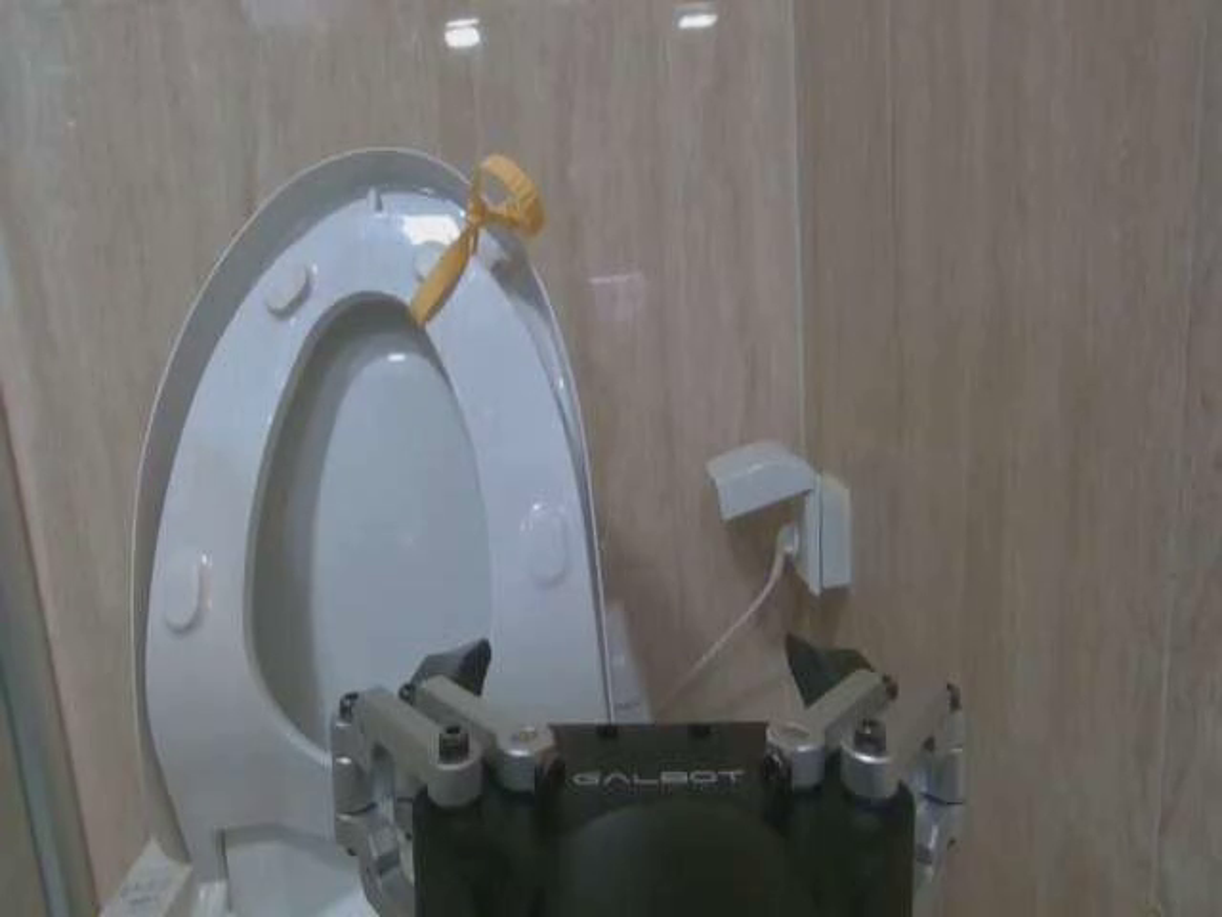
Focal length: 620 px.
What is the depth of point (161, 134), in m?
0.77
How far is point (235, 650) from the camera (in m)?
0.50
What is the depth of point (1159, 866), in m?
0.32
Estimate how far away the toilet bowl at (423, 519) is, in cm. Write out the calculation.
Actual size: about 39.6 cm
Edge pixels: (132, 576), (588, 488)
Apparent size = sqrt((588 - 132)^2 + (576 - 488)^2) = 464 px
Distance = focal length * actual size / apparent size = 620 * 39.6 / 464 = 52.9 cm
